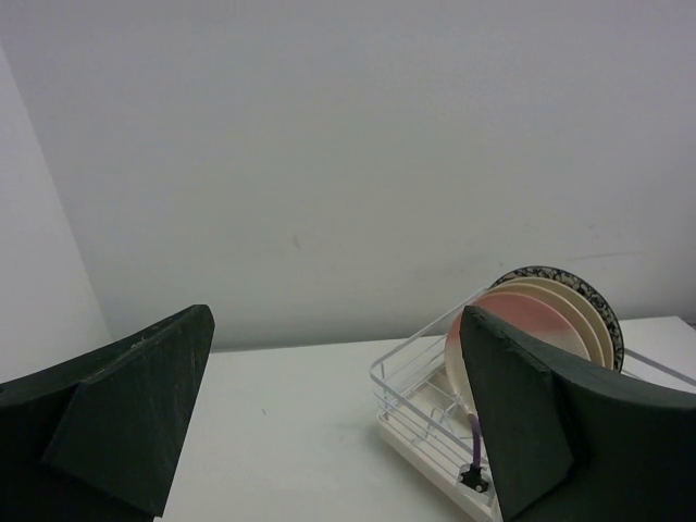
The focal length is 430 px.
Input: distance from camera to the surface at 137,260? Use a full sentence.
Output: The surface at 137,260 has a depth from the camera of 0.75 metres.
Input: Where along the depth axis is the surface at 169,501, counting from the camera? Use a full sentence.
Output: The distance between the camera and the surface at 169,501 comes out to 0.55 metres.
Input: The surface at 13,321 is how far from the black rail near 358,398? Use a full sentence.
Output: I can't tell, because I don't see any black rail.
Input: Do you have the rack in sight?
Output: Yes.
